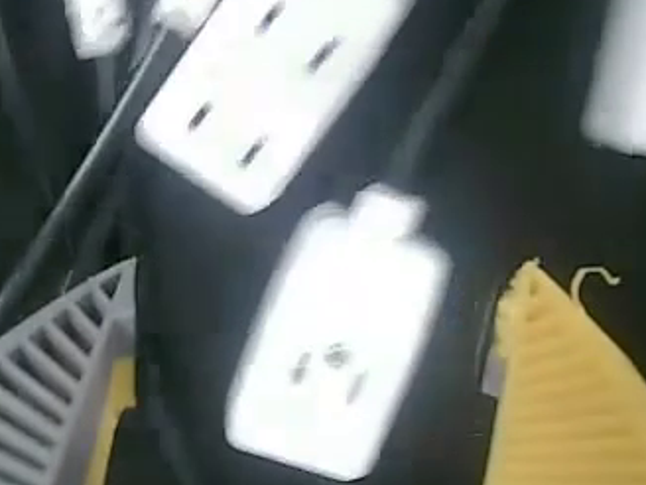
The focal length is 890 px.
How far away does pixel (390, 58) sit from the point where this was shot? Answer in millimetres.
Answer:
173
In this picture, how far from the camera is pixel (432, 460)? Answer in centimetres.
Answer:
19.9
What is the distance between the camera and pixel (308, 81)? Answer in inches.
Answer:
6.4
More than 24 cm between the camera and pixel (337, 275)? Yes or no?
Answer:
No
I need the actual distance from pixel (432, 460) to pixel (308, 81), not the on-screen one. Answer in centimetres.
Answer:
8.7
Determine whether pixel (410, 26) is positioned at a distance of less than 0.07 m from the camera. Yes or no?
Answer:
No
